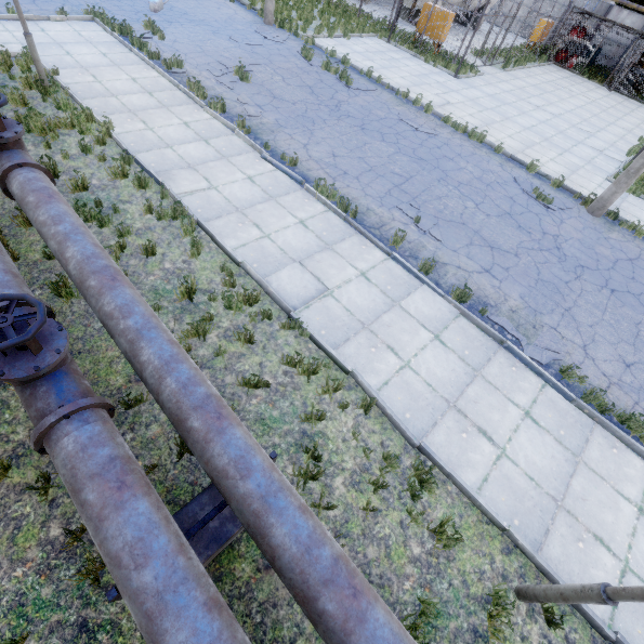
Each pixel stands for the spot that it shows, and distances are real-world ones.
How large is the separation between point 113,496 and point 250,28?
20.4 metres

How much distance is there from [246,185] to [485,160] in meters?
9.13

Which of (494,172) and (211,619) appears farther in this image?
(494,172)

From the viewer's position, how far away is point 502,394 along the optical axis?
6.31 metres

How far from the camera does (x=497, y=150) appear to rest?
43.1 ft

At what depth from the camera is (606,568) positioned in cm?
490

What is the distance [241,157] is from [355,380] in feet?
22.8

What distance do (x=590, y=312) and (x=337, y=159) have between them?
7765 millimetres

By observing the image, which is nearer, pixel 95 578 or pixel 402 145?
pixel 95 578

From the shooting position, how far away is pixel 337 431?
523cm

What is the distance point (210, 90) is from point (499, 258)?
10.5m

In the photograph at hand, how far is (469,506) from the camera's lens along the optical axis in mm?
5000

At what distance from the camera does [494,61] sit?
2288cm

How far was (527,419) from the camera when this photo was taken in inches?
240

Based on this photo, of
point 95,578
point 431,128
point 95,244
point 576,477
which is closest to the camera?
point 95,578

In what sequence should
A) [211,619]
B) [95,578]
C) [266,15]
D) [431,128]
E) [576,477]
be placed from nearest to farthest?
1. [211,619]
2. [95,578]
3. [576,477]
4. [431,128]
5. [266,15]

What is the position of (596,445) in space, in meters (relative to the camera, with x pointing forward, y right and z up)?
(6.09, 4.73, -2.12)

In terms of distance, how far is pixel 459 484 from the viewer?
503 centimetres

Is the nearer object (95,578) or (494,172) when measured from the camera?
(95,578)

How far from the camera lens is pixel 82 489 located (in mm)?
3086

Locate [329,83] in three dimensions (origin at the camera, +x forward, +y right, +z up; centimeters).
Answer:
(1393, 30, 975)

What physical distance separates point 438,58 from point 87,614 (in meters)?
25.1

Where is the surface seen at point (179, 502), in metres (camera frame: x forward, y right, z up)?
(4.25, -1.74, -2.20)
